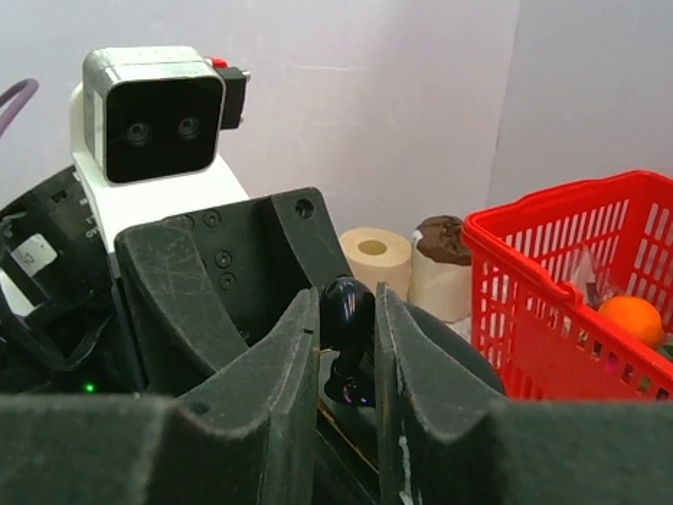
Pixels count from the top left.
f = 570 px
> Estimate the camera's range to the point at (608, 267). I need it in millimetres. Reply in plain English.
About 745 mm.
> What's the depth to the point at (67, 28)? I need it in millimetres. Reply in plain English.
It's about 620 mm away.
> In this photo, does the point at (221, 390) lie less than 40 mm from the point the shot was taken from? (yes/no)
No.
> Is the separation between the point at (562, 7) and the camera under 1000 mm? (yes/no)
Yes.
> Between the point at (234, 375) and the point at (559, 485), what's closest to the camera? Reply in plain English.
The point at (559, 485).
> Depth of the point at (420, 334) from the viewer? I need it in millimetres. Reply in plain English.
It's about 109 mm away.
